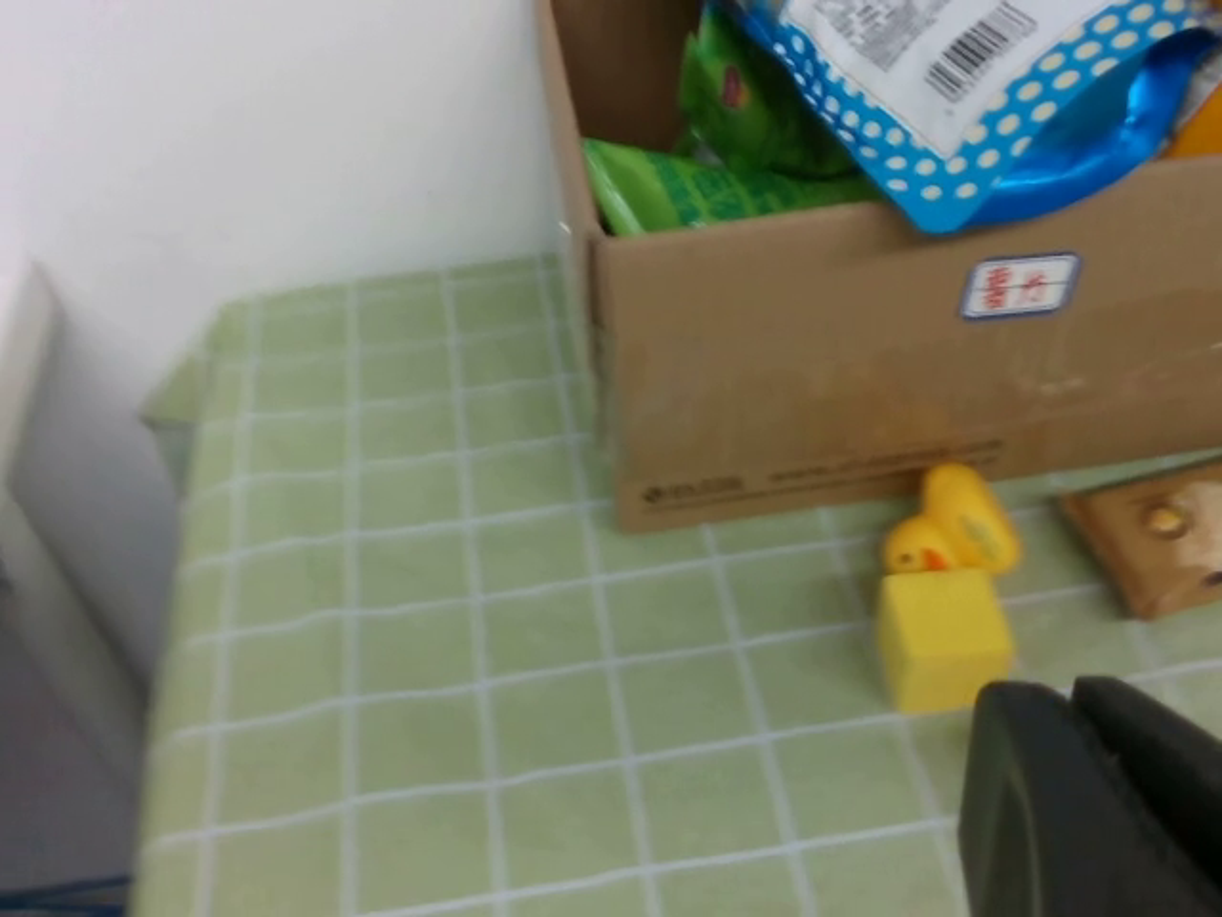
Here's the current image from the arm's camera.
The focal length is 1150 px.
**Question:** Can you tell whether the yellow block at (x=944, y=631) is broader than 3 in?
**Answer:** nope

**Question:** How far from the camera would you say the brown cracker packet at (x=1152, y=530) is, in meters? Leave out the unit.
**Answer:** 0.456

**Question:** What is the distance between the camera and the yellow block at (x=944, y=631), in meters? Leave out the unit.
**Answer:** 0.415

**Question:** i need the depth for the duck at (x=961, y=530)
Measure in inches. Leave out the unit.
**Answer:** 17.7

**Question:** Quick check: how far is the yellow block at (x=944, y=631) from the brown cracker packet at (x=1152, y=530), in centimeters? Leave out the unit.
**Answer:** 10.7

